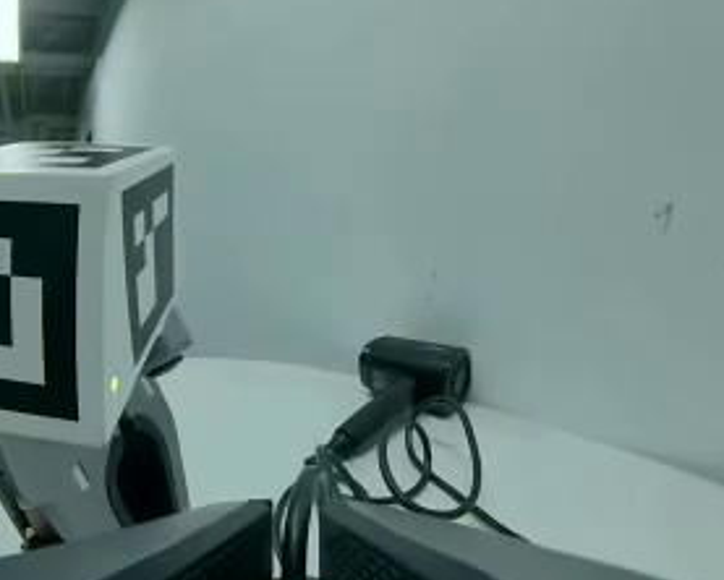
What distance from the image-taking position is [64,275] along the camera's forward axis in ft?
0.224

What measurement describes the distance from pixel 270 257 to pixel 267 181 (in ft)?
0.464

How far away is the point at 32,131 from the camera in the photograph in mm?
3173

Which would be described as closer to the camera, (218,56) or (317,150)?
(317,150)

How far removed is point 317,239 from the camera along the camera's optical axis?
613 millimetres

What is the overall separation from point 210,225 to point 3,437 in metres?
0.897

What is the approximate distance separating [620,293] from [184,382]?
1.702ft

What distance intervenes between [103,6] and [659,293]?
3260mm

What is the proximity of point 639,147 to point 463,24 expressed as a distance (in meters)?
0.228

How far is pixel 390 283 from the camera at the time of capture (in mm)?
513

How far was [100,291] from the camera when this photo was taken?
7.1 centimetres

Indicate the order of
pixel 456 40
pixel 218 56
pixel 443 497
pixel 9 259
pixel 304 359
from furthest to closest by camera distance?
pixel 218 56 → pixel 304 359 → pixel 456 40 → pixel 443 497 → pixel 9 259

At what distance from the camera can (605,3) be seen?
292 millimetres

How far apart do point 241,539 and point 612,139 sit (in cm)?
38.9

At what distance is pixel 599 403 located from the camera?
339 mm

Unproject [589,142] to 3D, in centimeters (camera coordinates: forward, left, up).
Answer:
(32.9, -20.6, 13.2)

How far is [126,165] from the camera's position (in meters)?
0.084

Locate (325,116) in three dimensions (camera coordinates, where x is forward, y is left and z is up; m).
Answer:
(0.571, 0.050, 0.264)

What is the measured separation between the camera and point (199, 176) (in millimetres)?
932

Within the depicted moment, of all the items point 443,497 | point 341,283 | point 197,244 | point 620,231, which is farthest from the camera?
point 197,244

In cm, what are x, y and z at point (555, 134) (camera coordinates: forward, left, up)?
(34.9, -18.3, 14.5)

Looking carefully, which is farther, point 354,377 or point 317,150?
point 317,150

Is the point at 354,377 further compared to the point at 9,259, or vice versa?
the point at 354,377
